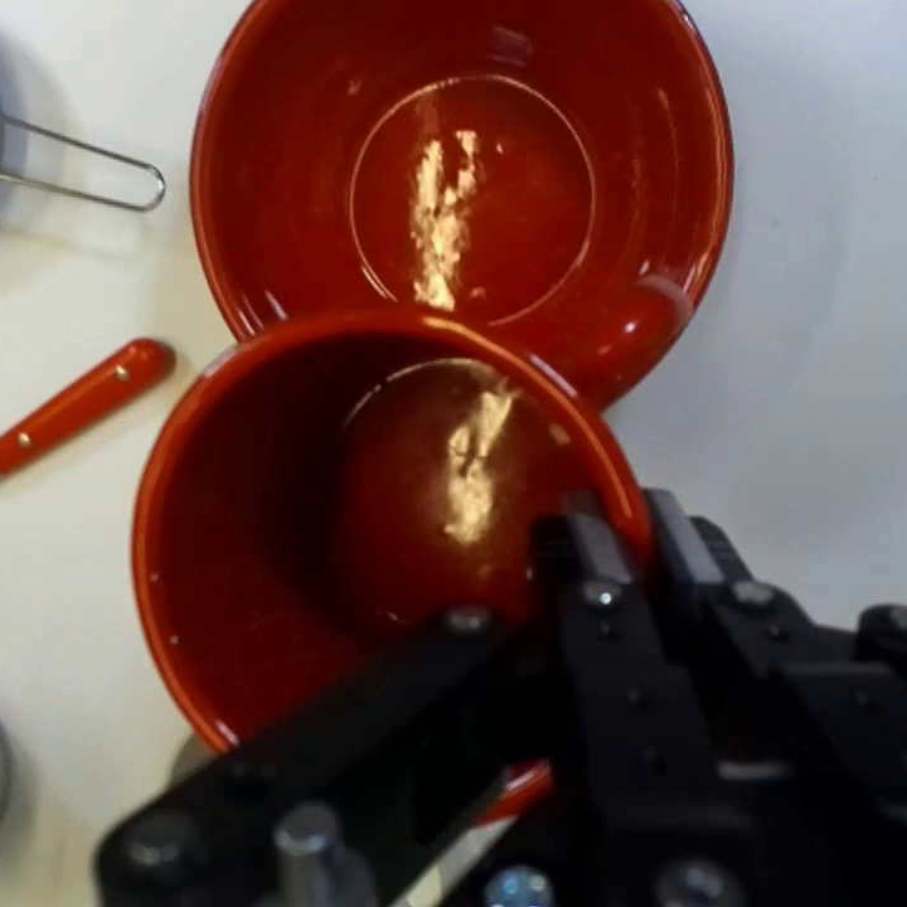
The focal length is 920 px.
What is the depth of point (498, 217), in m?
0.321
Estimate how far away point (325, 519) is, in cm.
23.4
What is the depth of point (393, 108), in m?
0.318
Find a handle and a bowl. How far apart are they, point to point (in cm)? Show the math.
Handle: at (140, 363), depth ≈ 34.5 cm
Bowl: at (460, 165), depth ≈ 31.9 cm
Difference in the image plane ≈ 13.6 cm
Depth difference = 34.5 − 31.9 = 2.6 cm
Total distance = √(difference in the image plane² + depth difference²) = √(13.6² + 2.6²) = 13.8 cm
